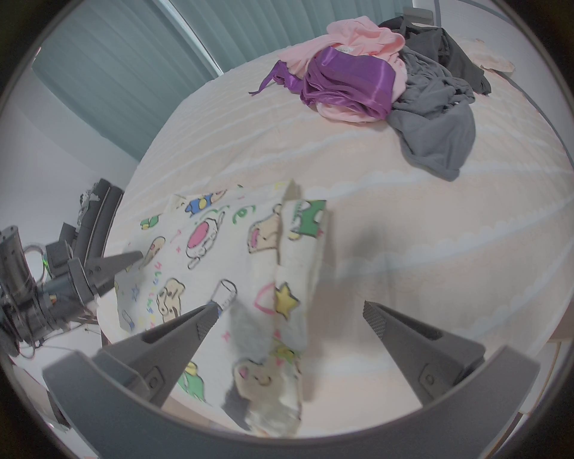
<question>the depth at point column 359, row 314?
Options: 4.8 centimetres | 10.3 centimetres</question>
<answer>10.3 centimetres</answer>
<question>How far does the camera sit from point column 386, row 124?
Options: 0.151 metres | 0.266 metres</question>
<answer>0.151 metres</answer>
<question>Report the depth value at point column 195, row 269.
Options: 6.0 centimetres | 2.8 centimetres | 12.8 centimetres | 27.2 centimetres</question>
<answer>12.8 centimetres</answer>
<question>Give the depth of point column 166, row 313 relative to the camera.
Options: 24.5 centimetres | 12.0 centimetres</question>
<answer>12.0 centimetres</answer>
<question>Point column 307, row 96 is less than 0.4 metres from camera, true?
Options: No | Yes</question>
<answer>Yes</answer>
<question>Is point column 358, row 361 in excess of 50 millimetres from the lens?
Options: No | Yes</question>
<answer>Yes</answer>
